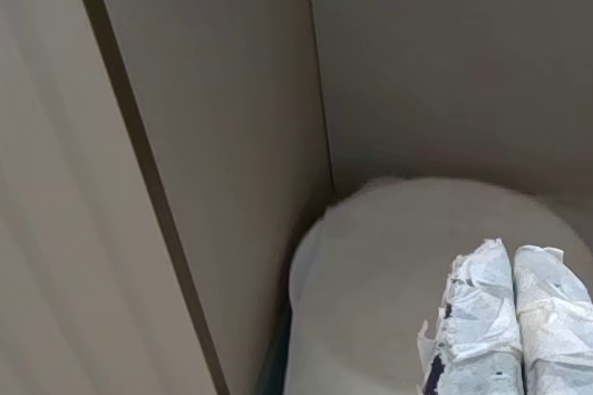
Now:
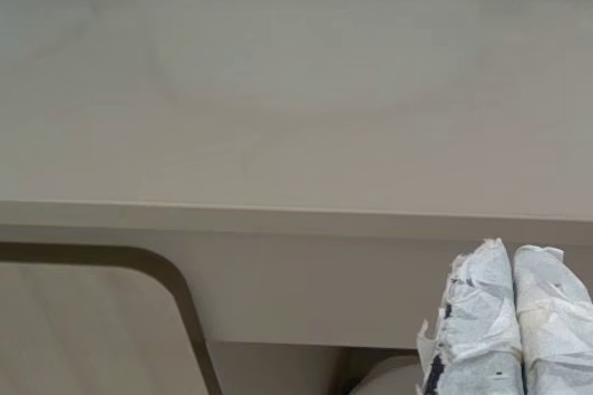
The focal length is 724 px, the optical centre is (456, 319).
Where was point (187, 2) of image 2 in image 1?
out of view
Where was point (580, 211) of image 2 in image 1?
out of view
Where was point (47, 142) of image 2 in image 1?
out of view
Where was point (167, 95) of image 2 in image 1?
out of view
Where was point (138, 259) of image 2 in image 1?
out of view
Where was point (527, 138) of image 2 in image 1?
out of view
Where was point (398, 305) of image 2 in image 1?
out of view
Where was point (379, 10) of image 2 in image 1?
out of view
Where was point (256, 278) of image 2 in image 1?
out of view
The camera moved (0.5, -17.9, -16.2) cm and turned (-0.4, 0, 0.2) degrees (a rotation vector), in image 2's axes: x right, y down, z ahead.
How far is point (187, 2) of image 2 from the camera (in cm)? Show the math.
In image 1: out of view, so can't triangulate
Depth ≈ 50.1 cm
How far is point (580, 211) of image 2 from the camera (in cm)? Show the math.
In image 1: out of view, so can't triangulate
Depth ≈ 32.8 cm
